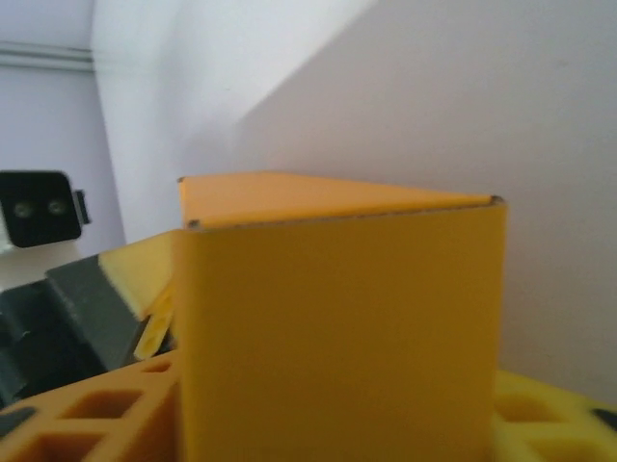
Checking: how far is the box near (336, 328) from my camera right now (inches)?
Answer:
2.1 in
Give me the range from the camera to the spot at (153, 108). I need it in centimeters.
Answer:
35.0 cm
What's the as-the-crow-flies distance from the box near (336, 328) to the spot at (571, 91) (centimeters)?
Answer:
6.9 cm
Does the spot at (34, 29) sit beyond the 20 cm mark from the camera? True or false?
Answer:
true
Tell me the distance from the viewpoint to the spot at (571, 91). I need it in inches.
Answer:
3.0 in
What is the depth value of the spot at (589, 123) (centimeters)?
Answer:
7.5 cm
